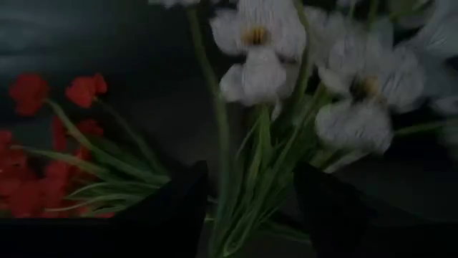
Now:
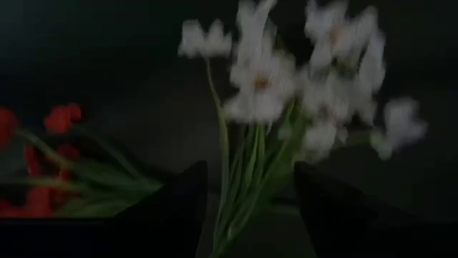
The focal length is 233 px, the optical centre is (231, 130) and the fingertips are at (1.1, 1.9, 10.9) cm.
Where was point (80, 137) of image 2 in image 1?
[105, 114]
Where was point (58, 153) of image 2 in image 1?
[79, 129]
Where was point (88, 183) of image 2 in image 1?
[106, 166]
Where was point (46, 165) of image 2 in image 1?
[70, 139]
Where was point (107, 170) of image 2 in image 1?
[126, 155]
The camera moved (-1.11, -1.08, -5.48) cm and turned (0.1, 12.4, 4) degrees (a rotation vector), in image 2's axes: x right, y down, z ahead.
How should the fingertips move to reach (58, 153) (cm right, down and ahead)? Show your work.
Same point in image 1: (79, 129)
Lens distortion: small
Without the rotation = (79, 129) rotated by (-0.1, -12.4, -4) degrees = (-6, 144)
Shift in x = -6 − 58 = -64 px
Pixels from centre = -6 − 231 = -237 px
Depth = (focal length × move right − pixels from centre × move ahead) / shift = (233 × (-1.11) − (-237) × (-5.48)) / (-64) = (-258.63 − 1298.76) / (-64) = -1557.39 / (-64) = 24.3 cm
Right of the camera ≈ -18.3 cm
Down from the camera ≈ 2.4 cm
Offset = (right, down, depth) − fingertips = (-18.3, 2.4, 24.3) − (1.1, 1.9, 10.9) = (-19.4, 0.5, 13.4) cm
Between the fingers? no
